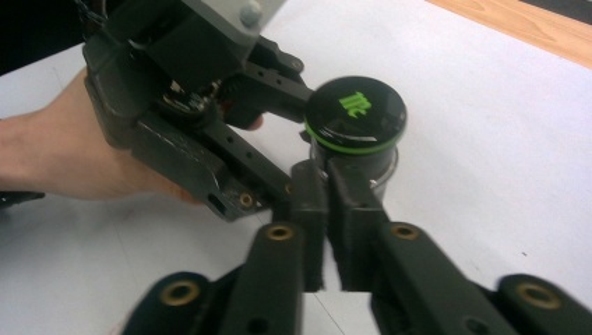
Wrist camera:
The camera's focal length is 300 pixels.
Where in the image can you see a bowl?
I don't see a bowl.
Give the pixel coordinates of the jar.
[370, 164]
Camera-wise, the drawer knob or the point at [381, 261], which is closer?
I can't see the drawer knob here.
Can you see the lid?
yep
